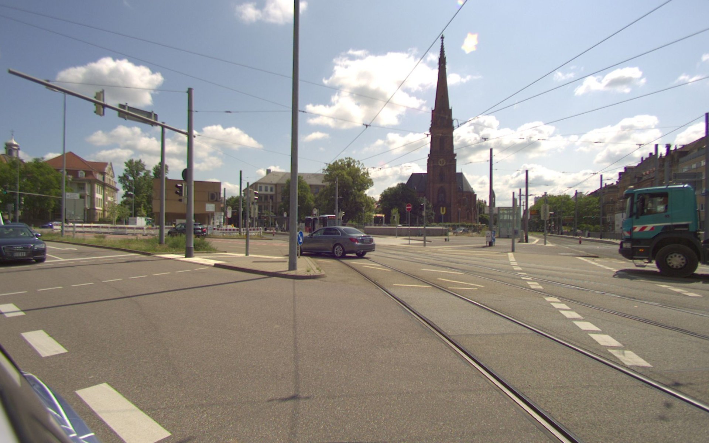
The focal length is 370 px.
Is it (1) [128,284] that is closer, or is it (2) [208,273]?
(1) [128,284]

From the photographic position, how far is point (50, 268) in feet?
42.3

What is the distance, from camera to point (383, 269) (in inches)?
494

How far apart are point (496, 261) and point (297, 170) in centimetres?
1024

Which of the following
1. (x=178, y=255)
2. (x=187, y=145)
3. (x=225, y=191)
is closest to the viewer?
(x=187, y=145)

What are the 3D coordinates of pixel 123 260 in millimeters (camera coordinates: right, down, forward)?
(-9793, 1674, 15982)

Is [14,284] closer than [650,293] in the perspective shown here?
No

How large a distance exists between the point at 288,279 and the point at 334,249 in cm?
668

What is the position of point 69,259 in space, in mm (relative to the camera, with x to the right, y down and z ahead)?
(-12282, 1686, 16203)

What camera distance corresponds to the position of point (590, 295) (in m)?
7.86

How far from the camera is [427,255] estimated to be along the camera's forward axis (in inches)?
782

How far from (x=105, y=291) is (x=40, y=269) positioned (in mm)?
6495

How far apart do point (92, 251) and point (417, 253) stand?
18.5 metres

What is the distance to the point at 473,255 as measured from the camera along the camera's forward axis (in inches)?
784

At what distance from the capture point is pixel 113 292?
863cm

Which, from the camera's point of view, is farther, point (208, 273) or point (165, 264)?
point (165, 264)

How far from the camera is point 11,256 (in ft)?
43.2

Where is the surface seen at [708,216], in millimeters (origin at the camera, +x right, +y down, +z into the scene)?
(10750, -111, 11012)

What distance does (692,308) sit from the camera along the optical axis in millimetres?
6680

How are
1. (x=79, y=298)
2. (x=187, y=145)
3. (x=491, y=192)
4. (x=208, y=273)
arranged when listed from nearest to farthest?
1. (x=79, y=298)
2. (x=208, y=273)
3. (x=187, y=145)
4. (x=491, y=192)

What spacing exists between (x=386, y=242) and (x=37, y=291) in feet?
38.7

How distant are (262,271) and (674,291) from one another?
34.6 ft

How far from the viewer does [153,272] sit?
12.0 meters
